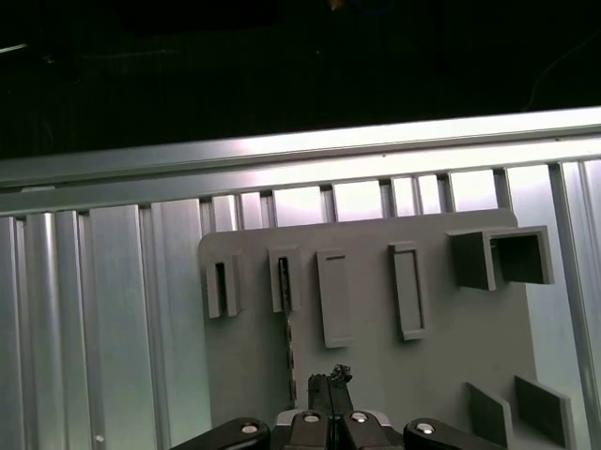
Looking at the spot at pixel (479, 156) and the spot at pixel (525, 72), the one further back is the spot at pixel (525, 72).
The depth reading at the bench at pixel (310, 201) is 244 mm.
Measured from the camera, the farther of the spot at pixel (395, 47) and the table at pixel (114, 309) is the spot at pixel (395, 47).
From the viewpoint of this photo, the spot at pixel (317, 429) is 108 mm away.
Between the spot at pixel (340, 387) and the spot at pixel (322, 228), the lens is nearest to the spot at pixel (340, 387).
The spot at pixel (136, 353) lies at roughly 233 mm from the camera.
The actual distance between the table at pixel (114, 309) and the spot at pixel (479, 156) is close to 261 mm.
